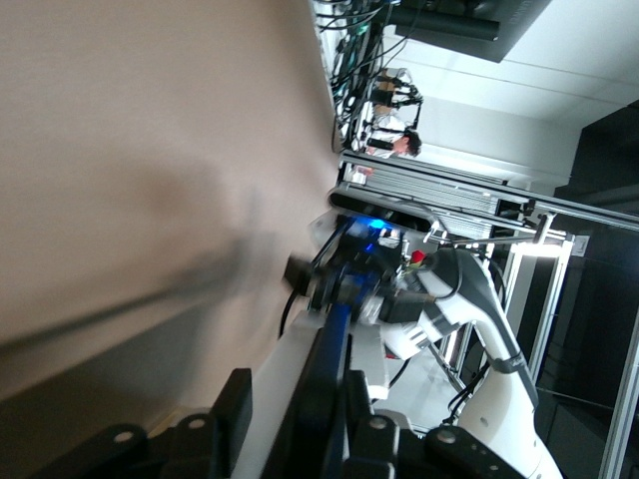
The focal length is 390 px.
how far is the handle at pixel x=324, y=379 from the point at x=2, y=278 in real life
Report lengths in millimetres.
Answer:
Around 146 millimetres.
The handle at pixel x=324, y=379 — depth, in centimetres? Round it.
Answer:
Estimated at 17 centimetres.
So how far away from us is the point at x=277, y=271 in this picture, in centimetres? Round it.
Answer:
Looks like 77 centimetres.
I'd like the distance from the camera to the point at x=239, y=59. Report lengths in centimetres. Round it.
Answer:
35 centimetres from the camera.
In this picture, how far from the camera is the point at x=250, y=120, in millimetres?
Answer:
Its depth is about 417 millimetres.
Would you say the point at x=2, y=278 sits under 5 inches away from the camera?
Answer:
No.
